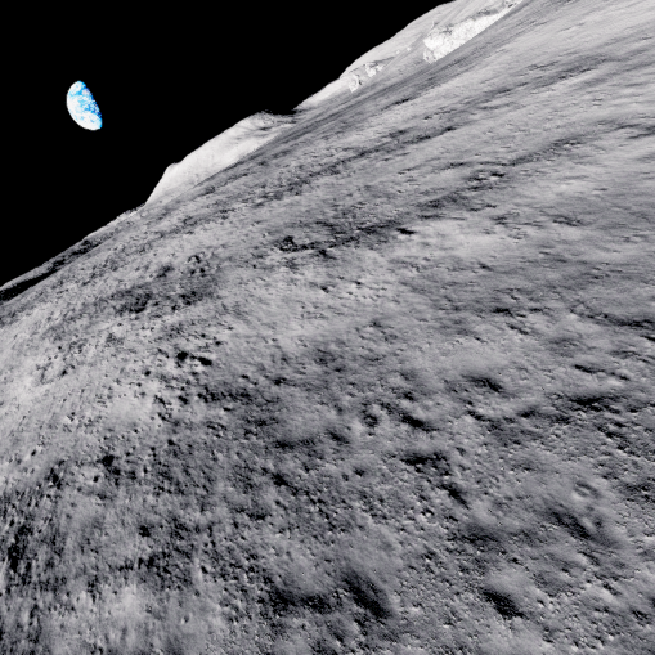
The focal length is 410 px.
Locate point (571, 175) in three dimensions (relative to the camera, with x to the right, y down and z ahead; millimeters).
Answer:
(10569, -6586, 17614)

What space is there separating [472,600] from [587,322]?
773cm

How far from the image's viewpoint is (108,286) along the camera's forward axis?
136 ft

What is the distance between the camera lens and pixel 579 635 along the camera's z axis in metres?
6.33

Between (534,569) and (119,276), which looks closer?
(534,569)

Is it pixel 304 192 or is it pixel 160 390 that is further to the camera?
pixel 304 192

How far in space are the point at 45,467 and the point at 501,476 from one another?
675 inches

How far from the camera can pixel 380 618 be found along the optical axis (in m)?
7.54

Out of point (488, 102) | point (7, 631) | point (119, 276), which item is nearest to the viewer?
point (7, 631)

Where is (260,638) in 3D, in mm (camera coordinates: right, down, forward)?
(-1295, 6023, 8085)

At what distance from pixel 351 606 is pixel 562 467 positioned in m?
4.99

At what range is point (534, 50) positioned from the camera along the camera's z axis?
35.3m

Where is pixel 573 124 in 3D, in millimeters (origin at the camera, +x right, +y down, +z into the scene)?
(13003, -10783, 21515)

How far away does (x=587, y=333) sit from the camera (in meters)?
10.8

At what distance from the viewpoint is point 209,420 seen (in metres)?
14.4

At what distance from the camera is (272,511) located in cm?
1032

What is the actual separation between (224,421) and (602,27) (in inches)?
1560

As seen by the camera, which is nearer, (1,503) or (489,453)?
(489,453)

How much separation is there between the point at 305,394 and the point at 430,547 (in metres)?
6.27

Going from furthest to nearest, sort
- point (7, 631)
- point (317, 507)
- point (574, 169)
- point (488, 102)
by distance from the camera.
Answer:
point (488, 102) > point (574, 169) > point (7, 631) > point (317, 507)

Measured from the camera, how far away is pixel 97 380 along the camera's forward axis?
71.3ft

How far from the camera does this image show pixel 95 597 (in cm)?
1046

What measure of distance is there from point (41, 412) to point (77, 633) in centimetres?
1535
